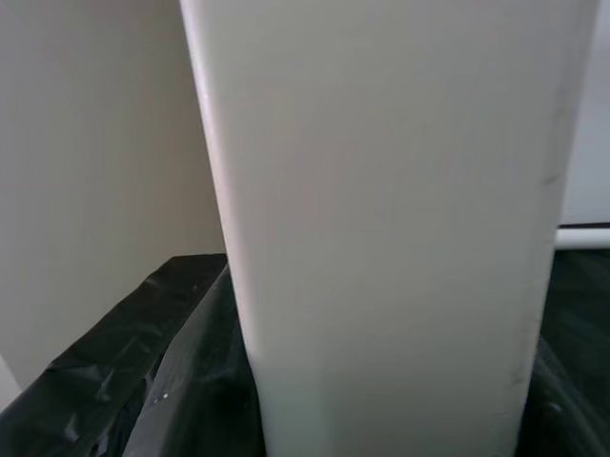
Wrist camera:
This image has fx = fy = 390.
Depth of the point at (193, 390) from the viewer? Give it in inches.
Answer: About 2.1 inches.
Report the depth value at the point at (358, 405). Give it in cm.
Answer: About 5.8 centimeters.
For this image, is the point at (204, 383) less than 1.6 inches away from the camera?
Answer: No.
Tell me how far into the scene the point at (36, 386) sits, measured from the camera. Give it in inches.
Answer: About 2.8 inches.
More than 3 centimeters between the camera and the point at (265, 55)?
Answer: Yes.
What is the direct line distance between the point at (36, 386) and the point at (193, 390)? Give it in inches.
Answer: About 1.5 inches.
